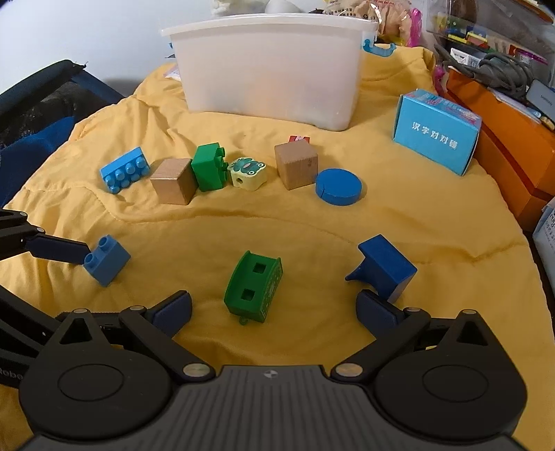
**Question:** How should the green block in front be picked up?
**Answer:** Gently, by its opposite sides.

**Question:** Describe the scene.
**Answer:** Small blocks and toy pieces in blue, green and brown are scattered on a yellowish cloth. A white bin stands at the back, with a blue box and an orange container to the right. Black gripper parts are visible along the bottom of the view.

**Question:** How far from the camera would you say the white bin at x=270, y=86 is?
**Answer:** 27.7 centimeters

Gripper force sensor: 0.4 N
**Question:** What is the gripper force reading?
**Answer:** The gripper force sensor reads 0.4 N.

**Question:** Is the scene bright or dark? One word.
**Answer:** Bright

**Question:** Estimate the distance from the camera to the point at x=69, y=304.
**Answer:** 13.5 centimeters

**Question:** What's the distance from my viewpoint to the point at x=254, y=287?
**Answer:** 13.8 centimeters

